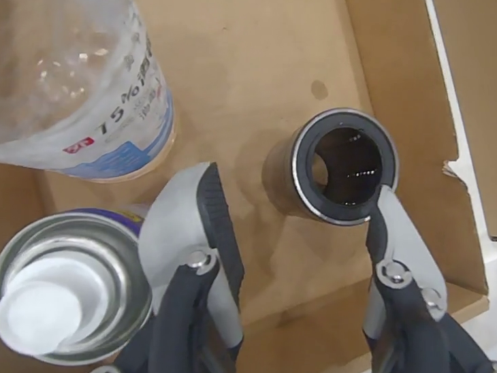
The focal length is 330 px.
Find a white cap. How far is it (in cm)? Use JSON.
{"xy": [54, 303], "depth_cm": 6.9}
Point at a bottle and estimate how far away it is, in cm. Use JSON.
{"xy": [9, 43], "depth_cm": 5.1}
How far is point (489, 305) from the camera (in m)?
0.167
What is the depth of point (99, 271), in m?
0.079
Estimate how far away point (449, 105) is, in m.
0.163
